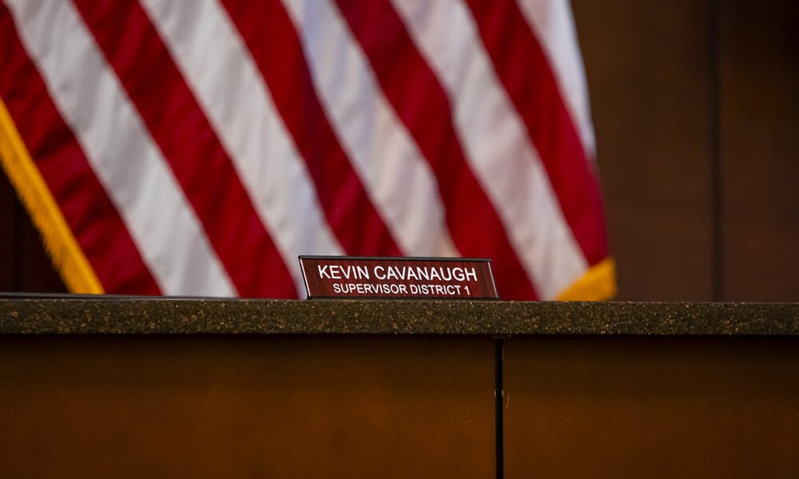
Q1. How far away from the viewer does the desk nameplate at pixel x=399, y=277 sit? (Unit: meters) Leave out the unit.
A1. 1.414

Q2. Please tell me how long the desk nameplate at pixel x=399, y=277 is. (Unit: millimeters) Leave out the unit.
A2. 250

